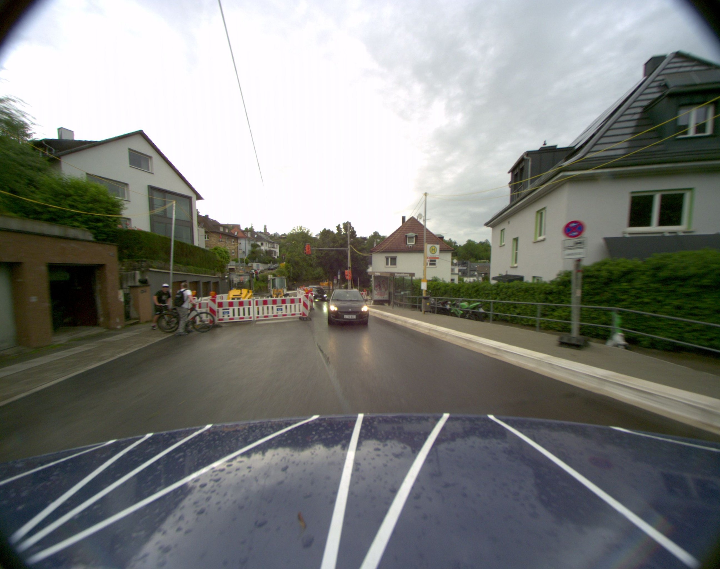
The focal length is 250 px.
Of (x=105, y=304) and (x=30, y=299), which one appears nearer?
(x=30, y=299)

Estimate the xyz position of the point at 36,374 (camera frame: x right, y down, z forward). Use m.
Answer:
(-6.66, 1.79, 5.18)

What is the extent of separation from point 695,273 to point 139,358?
13539 millimetres

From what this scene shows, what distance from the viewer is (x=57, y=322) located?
8.25 m

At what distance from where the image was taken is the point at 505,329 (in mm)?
10767

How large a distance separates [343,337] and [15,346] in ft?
26.9

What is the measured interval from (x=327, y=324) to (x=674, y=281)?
33.2ft

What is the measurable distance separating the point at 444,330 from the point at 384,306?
1131 cm

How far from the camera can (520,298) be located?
1039cm

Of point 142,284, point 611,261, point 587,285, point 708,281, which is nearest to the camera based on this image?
point 708,281

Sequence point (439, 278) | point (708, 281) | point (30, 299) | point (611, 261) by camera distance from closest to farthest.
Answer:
point (708, 281) < point (30, 299) < point (611, 261) < point (439, 278)

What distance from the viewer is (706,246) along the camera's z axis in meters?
7.83

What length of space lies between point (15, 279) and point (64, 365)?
2.57 metres

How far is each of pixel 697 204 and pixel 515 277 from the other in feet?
22.6

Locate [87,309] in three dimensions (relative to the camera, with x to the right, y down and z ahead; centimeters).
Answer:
(-986, 82, 911)

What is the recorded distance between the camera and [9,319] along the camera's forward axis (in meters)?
6.17

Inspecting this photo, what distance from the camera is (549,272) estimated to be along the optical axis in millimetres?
10353

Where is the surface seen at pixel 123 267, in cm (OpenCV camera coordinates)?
(-1105, -90, 1174)

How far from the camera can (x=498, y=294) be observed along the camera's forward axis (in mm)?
11724

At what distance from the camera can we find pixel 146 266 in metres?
12.2

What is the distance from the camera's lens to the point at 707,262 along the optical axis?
5.94 metres

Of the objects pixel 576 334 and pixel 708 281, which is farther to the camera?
pixel 576 334

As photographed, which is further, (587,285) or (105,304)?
(105,304)
